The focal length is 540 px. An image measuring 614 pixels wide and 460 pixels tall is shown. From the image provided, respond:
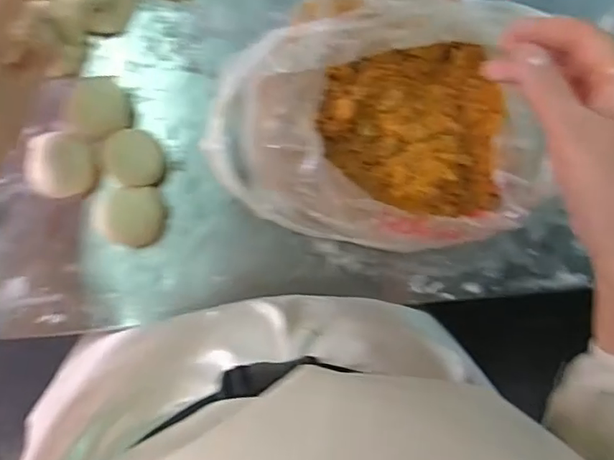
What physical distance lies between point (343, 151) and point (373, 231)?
0.212 ft

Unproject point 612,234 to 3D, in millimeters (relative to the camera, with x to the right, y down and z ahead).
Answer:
(152, 2, 265)

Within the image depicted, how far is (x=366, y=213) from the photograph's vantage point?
1.250 feet

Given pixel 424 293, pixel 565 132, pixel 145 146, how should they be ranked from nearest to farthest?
pixel 565 132
pixel 145 146
pixel 424 293

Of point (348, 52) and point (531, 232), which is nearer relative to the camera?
point (348, 52)

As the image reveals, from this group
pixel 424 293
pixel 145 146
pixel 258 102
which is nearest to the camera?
pixel 258 102

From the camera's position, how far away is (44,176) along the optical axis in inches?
15.12

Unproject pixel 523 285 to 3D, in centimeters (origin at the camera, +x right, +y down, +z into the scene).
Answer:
(19.5, 5.0, 48.1)

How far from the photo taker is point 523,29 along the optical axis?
31.0cm

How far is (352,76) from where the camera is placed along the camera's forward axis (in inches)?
15.25

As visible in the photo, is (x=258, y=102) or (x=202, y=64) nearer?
(x=258, y=102)

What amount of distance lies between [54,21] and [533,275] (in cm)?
43.7

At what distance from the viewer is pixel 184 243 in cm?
43.7

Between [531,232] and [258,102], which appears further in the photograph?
[531,232]

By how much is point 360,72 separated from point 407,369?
0.213 m

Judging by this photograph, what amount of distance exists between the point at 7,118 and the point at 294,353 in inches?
8.68

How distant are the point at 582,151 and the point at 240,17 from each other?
0.278 meters

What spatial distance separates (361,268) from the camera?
0.457 meters

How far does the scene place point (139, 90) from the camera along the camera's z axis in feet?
1.370

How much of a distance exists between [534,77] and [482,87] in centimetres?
12.9

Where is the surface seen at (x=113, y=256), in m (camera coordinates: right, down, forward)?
(-0.150, 0.020, 0.415)

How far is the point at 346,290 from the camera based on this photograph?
1.525ft

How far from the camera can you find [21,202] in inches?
16.18
